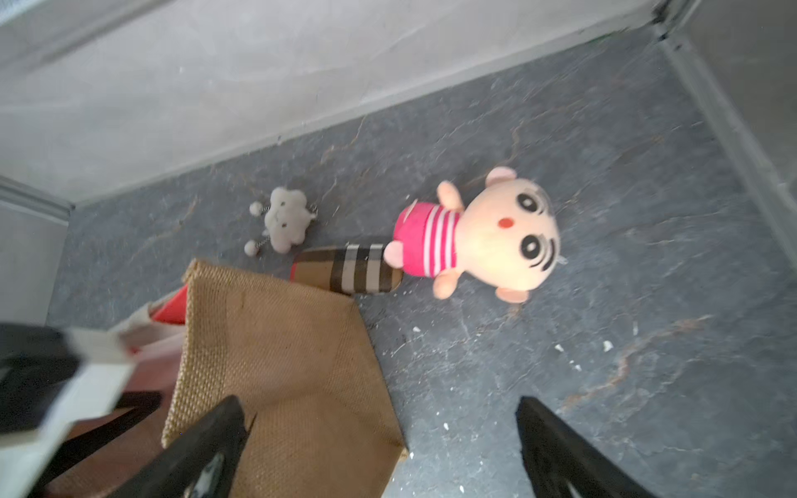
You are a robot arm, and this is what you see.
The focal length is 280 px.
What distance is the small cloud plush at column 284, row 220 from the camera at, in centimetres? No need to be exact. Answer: 40
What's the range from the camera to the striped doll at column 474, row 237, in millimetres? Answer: 288
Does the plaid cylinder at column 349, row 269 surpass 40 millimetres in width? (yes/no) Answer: yes
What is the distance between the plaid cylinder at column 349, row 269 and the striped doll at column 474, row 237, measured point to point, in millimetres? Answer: 162
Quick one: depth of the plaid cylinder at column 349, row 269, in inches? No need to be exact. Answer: 14
